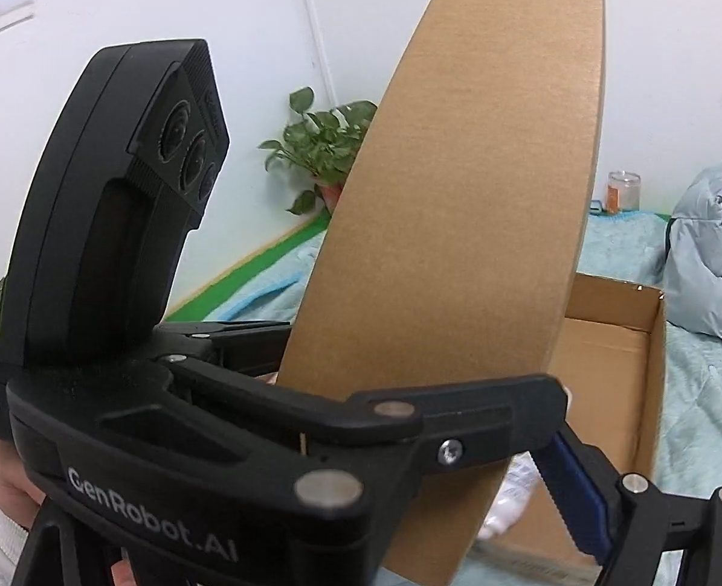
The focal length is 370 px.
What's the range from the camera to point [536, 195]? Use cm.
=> roughly 9.0 cm
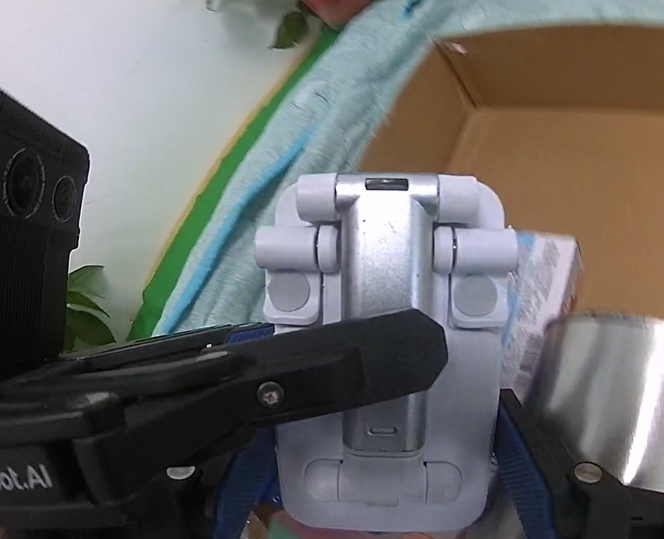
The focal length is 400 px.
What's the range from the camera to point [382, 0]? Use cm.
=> roughly 52.3 cm
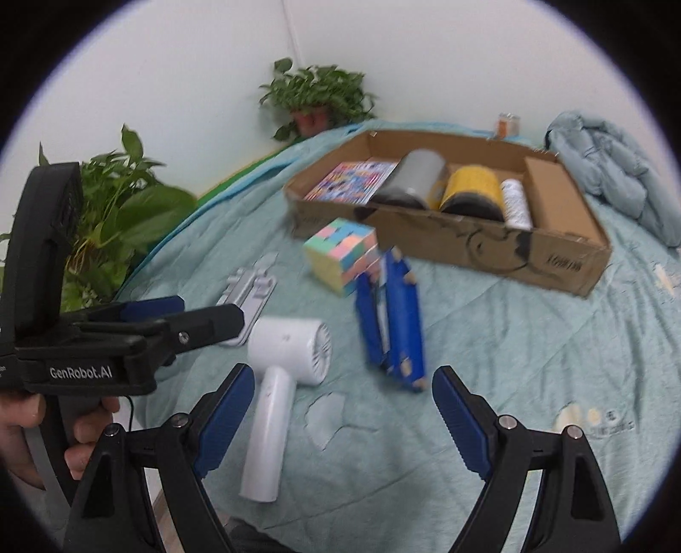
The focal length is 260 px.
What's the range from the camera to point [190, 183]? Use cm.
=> roughly 69.1 cm
